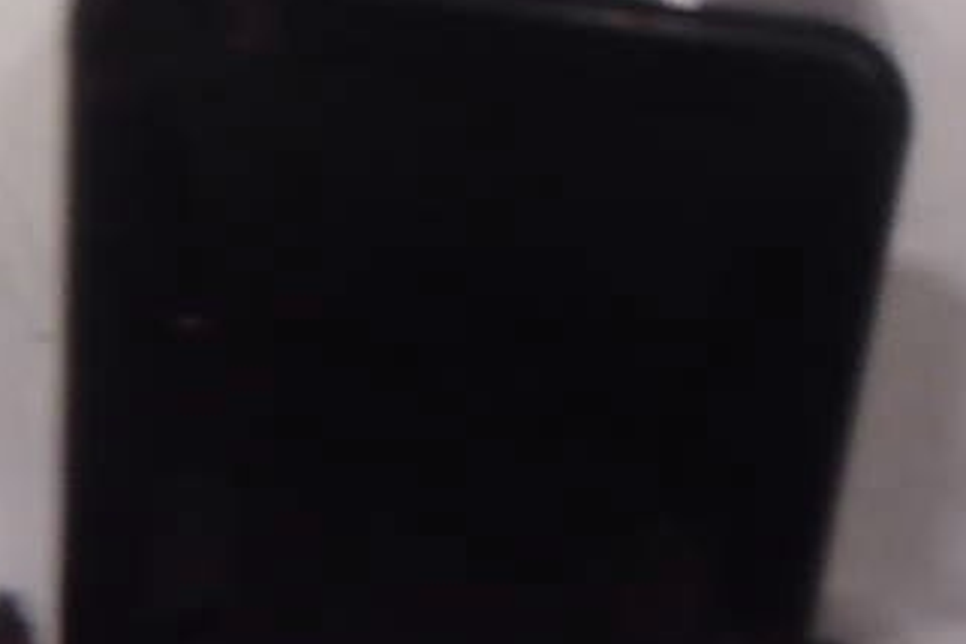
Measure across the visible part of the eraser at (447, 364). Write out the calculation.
Actual span ≈ 5.9 cm
Opposite edges: (67, 364), (865, 364)
Span in the image = 865 - 67 = 798 px
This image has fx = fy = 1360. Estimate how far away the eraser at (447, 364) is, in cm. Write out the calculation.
Depth = focal length * actual span / span in the image = 1360 * 5.9 / 798 = 10.1 cm
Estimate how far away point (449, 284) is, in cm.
10.0
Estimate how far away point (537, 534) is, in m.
0.10
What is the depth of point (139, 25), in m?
0.10
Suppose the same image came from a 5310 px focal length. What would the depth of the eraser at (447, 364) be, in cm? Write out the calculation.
Depth = focal length * actual span / span in the image = 5310 * 5.9 / 798 = 39.3 cm
